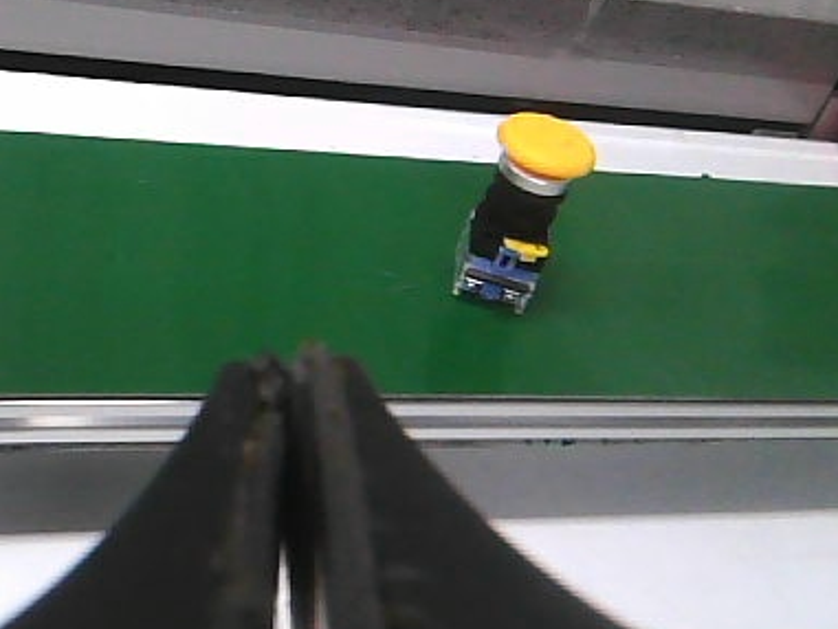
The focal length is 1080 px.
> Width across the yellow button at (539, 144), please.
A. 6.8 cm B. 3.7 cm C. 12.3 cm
B. 3.7 cm
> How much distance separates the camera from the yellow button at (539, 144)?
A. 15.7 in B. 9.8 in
A. 15.7 in
